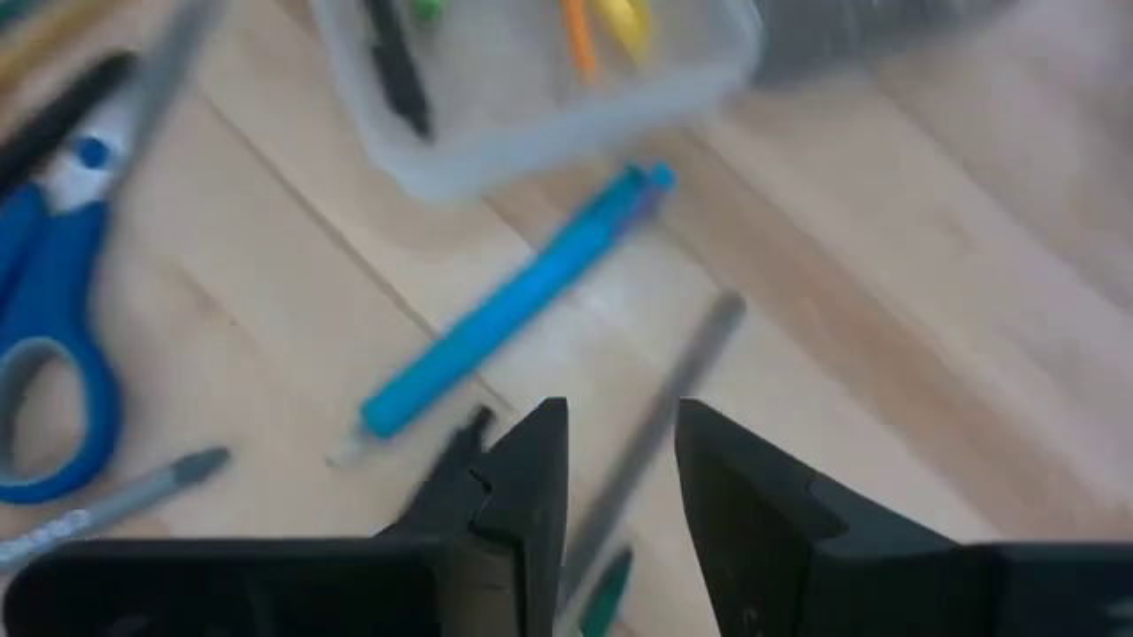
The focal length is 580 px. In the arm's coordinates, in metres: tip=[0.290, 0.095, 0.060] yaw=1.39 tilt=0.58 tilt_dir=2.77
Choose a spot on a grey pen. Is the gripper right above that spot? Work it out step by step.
Grey pen: pixel (163, 483)
Spot straight below the gripper: (570, 429)
Offset right in the image ≈ -0.118 m
Offset up in the image ≈ -0.016 m
Image right, in the arm's axes = (cos(yaw), sin(yaw)) = (cos(1.39), sin(1.39)) = (0.180, 0.984)
Image up, in the arm's axes = (-sin(yaw), cos(yaw)) = (-0.984, 0.180)
Move = offset right * image right + offset up * image up = -0.118 * (0.180, 0.984) + (-0.016) * (-0.984, 0.180) = (-0.005, -0.119) m
Goal = tip + move = (0.290, 0.095) + (-0.005, -0.119) = (0.285, -0.024) m
Length of the move = sqrt((-0.005)^2 + (-0.119)^2) = 0.119 m
Lined up (within 0.02 m)? 0.119 >= 0.02, so no
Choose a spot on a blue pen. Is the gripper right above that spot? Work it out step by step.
Blue pen: pixel (624, 204)
Spot straight below the gripper: (570, 429)
Offset right in the image ≈ 0.017 m
Offset up in the image ≈ 0.076 m
Image right, in the arm's axes = (cos(yaw), sin(yaw)) = (cos(1.39), sin(1.39)) = (0.180, 0.984)
Image up, in the arm's axes = (-sin(yaw), cos(yaw)) = (-0.984, 0.180)
Move = offset right * image right + offset up * image up = 0.017 * (0.180, 0.984) + 0.076 * (-0.984, 0.180) = (-0.072, 0.030) m
Goal = tip + move = (0.290, 0.095) + (-0.072, 0.030) = (0.218, 0.125) m
Length of the move = sqrt((-0.072)^2 + 0.030^2) = 0.078 m
Lined up (within 0.02 m)? 0.078 >= 0.02, so no
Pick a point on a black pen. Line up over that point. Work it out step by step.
Black pen: pixel (399, 78)
Spot straight below the gripper: (570, 429)
Offset right in the image ≈ -0.062 m
Offset up in the image ≈ 0.120 m
Image right, in the arm's axes = (cos(yaw), sin(yaw)) = (cos(1.39), sin(1.39)) = (0.180, 0.984)
Image up, in the arm's axes = (-sin(yaw), cos(yaw)) = (-0.984, 0.180)
Move = offset right * image right + offset up * image up = -0.062 * (0.180, 0.984) + 0.120 * (-0.984, 0.180) = (-0.129, -0.039) m
Goal = tip + move = (0.290, 0.095) + (-0.129, -0.039) = (0.161, 0.056) m
Length of the move = sqrt((-0.129)^2 + (-0.039)^2) = 0.135 m
Lined up before the move (within 0.02 m)? 0.135 >= 0.02, so no
